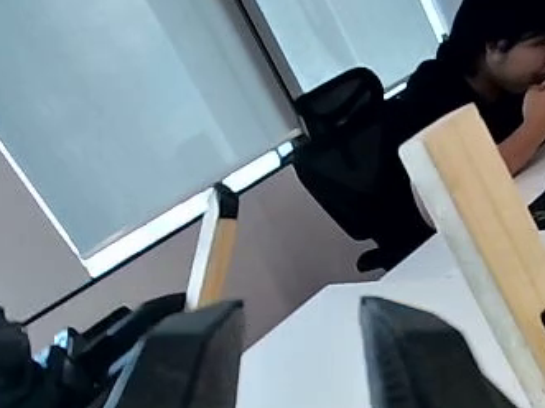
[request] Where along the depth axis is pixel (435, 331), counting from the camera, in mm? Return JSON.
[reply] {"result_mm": 73}
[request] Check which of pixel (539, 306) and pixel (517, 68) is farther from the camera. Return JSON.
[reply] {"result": "pixel (517, 68)"}
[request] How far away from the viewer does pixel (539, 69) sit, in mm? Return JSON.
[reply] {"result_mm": 1045}
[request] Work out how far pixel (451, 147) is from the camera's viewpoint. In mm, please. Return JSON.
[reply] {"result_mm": 217}
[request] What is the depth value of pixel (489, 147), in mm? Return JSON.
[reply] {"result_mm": 223}
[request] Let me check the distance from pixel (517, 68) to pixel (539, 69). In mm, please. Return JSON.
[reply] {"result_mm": 44}
